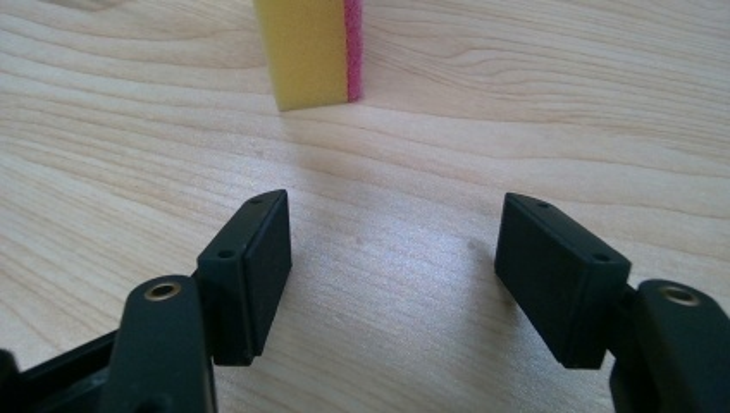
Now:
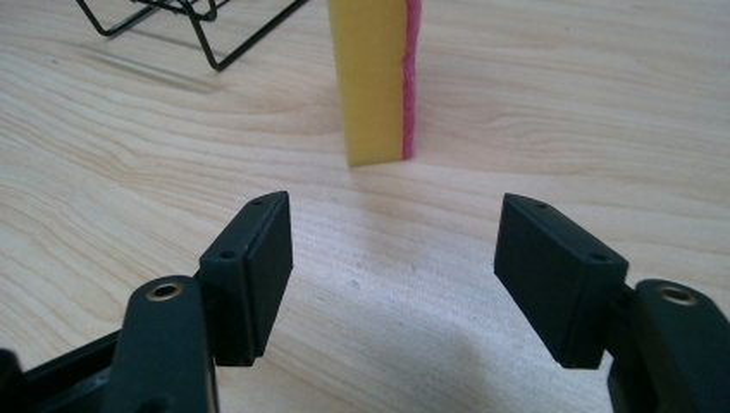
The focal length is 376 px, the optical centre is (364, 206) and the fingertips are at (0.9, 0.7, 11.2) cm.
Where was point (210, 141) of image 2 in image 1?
[95, 76]
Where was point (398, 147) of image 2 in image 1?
[342, 90]
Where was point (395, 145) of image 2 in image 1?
[338, 88]
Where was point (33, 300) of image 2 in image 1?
out of view
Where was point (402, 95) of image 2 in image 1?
[345, 28]
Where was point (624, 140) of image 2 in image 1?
[611, 82]
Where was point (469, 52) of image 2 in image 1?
out of view
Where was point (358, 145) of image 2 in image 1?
[292, 87]
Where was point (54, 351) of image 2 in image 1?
out of view
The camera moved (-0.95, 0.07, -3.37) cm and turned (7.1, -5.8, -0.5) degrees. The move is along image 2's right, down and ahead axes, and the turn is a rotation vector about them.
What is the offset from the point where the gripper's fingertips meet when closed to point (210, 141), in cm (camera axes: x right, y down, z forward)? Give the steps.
Match in image 1: (95, 76)
Lens distortion: small
Corrected for the turn = (95, 76) rotated by (-7.1, 5.8, 0.5) degrees = (157, 131)
Disparity in x = 157 - 210 = -53 px
Pixels from centre = 157 - 364 = -207 px
Depth = (focal length · move right - pixels from centre · move ahead) / disparity = (376 · (-0.95) - (-207) · (-3.37)) / (-53) = (-357.2 - 697.59) / (-53) = -1054.79 / (-53) = 19.9 cm
Right of the camera = (x - centre x) · depth / focal length = (210 - 364) · 19.9 / 376 = -8.2 cm
Down from the camera = (y - centre y) · depth / focal length = (141 - 206) · 19.9 / 376 = -3.4 cm
Offset = (right, down, depth) - fingertips = (-8.2, -3.4, 19.9) - (0.9, 0.7, 11.2) = (-9.1, -4.1, 8.7) cm
Would closing now pinch that exact spot? no
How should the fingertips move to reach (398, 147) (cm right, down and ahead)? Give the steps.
Match in image 1: (342, 90)
Lens distortion: small
Corrected for the turn = (342, 90) rotated by (-7.1, 5.8, 0.5) degrees = (381, 139)
Disparity in x = 381 - 398 = -17 px
Pixels from centre = 381 - 364 = 17 px
Depth = (focal length · move right - pixels from centre · move ahead) / disparity = (376 · (-0.95) - 17 · (-3.37)) / (-17) = (-357.2 - (-57.29)) / (-17) = -299.91 / (-17) = 17.6 cm
Right of the camera = (x - centre x) · depth / focal length = (398 - 364) · 17.6 / 376 = 1.6 cm
Down from the camera = (y - centre y) · depth / focal length = (147 - 206) · 17.6 / 376 = -2.8 cm
Offset = (right, down, depth) - fingertips = (1.6, -2.8, 17.6) - (0.9, 0.7, 11.2) = (0.7, -3.5, 6.4) cm
Would closing now pinch that exact spot? no
